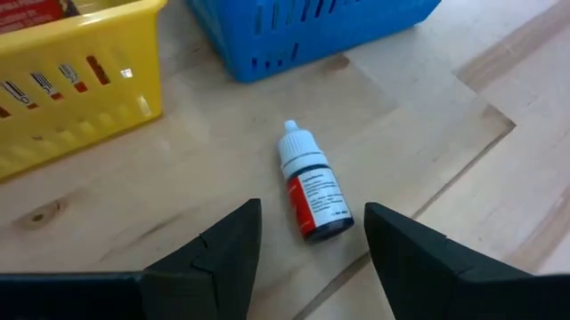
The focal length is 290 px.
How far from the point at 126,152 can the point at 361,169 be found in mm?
96

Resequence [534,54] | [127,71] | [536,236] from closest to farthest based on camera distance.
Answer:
[127,71]
[536,236]
[534,54]

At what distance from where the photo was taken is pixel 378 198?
11.7cm

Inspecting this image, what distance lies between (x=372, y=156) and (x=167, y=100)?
9.4 cm

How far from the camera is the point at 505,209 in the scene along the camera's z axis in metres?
0.12

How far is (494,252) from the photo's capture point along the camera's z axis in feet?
0.37

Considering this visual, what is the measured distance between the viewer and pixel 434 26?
0.17m

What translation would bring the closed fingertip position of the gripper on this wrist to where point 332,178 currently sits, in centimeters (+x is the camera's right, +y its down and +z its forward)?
(0.6, -1.4, -0.9)

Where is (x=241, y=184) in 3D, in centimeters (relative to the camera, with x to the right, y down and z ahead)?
(-1.8, 0.9, 11.4)

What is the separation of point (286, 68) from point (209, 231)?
0.09m

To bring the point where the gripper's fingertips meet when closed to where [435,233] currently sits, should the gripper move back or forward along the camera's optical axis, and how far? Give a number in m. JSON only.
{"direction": "back", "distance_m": 0.032}

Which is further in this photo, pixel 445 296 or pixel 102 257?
pixel 102 257

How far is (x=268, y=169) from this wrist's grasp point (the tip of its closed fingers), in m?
0.03

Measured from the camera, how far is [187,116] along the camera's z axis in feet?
0.41

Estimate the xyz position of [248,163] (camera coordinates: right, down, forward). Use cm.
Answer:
(-1.6, 0.0, 11.8)

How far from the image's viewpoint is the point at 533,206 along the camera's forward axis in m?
0.12

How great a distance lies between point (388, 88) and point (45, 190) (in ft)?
0.51

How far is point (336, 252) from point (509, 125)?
4.48 inches

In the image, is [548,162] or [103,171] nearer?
[103,171]

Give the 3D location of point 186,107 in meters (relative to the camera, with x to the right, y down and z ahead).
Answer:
(-0.045, -0.025, 0.128)

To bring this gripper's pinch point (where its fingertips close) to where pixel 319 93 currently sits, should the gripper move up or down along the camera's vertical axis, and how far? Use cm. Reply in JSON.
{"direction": "up", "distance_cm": 5.3}

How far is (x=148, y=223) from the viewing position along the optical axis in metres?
0.10

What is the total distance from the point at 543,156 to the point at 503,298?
0.13 metres

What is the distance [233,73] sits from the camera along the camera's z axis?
13.2cm

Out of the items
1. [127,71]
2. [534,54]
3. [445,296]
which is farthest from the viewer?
[534,54]

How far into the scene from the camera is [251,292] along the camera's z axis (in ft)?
0.30

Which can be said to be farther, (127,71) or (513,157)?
(513,157)
